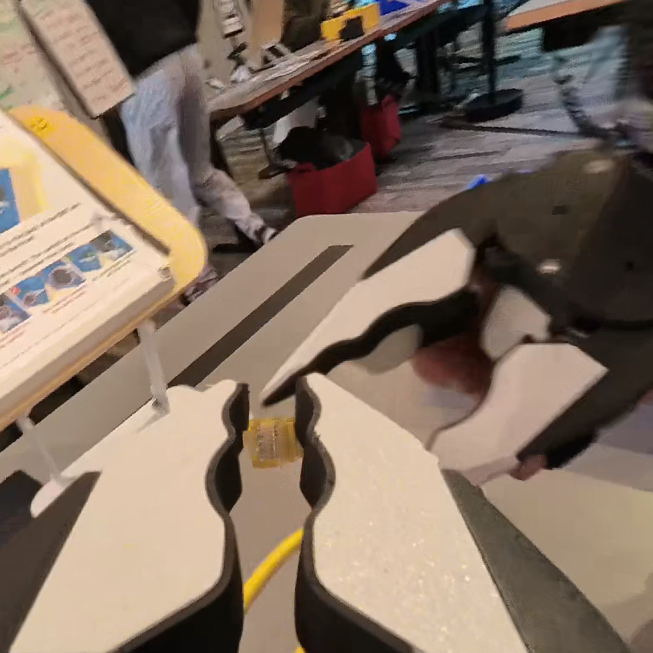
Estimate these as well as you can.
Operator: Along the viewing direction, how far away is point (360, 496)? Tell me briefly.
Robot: Around 0.085 m.
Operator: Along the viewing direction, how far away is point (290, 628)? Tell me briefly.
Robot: Roughly 0.311 m.
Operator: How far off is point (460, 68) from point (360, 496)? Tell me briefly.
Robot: The distance is about 5.152 m.
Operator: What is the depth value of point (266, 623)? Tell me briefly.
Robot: I'd say 0.317 m.
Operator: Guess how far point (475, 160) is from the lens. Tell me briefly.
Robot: The depth is 3.195 m.
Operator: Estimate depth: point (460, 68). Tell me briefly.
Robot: I'd say 4.712 m.
